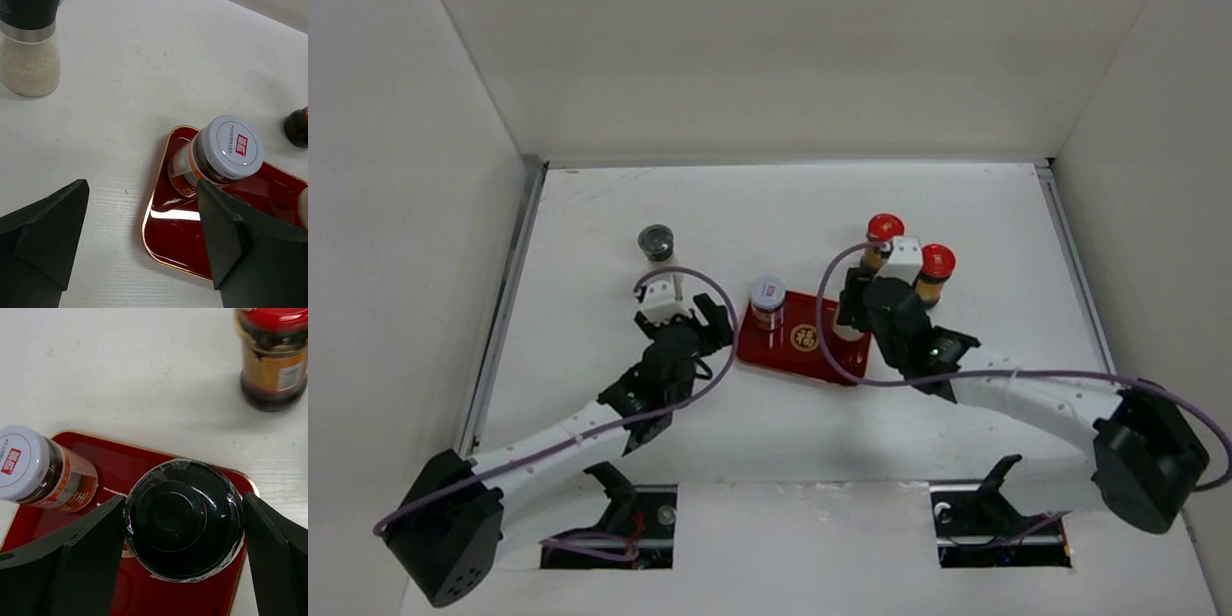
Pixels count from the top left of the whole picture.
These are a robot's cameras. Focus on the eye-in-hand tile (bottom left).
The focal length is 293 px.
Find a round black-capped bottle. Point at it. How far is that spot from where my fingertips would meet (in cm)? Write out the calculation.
Where the fingertips would meet: pixel (184, 500), depth ≈ 14.9 cm
Round black-capped bottle: pixel (184, 531), depth ≈ 12.0 cm
Forward = object depth − fingertip depth = 12.0 − 14.9 = -2.9 cm
Right of the fingertips ≈ 0.1 cm
Down from the fingertips ≈ 0.9 cm
Straight-line distance = √(forward² + right² + down²) = √((-2.9)² + 0.1² + 0.9²) = 3.0 cm
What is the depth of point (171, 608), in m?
0.27
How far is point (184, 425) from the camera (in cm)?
31.7
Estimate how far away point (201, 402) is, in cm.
32.1
